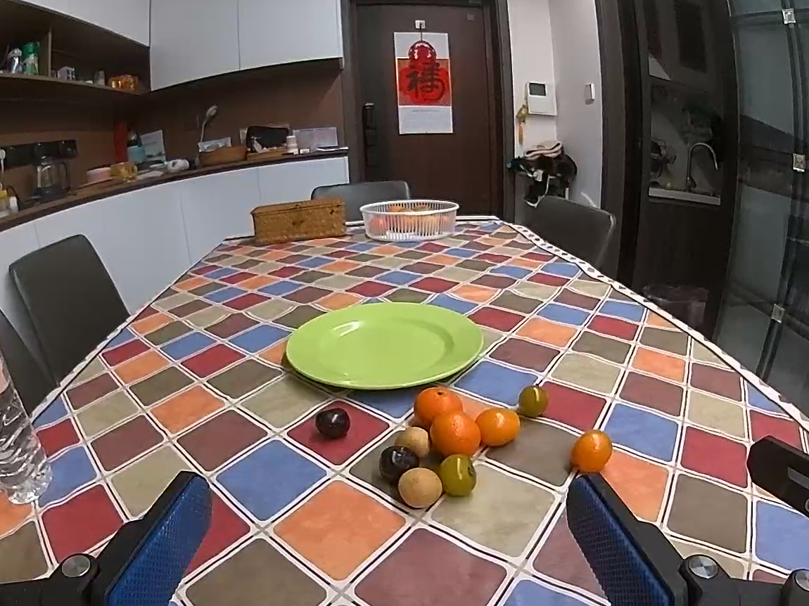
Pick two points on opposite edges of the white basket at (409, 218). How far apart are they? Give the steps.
True span ≈ 23.9 cm
Edge pixels: (362, 221), (456, 221)
Span in the image = 456 − 362 = 94 px
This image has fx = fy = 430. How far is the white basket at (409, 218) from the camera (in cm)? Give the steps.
Depth = focal length × true span / span in the image = 430 × 23.9 / 94 = 109.3 cm
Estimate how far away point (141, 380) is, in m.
0.464
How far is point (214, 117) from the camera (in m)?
2.009
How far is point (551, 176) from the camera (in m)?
2.061
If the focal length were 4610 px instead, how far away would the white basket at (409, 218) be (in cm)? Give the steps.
Depth = focal length × true span / span in the image = 4610 × 23.9 / 94 = 1172.1 cm
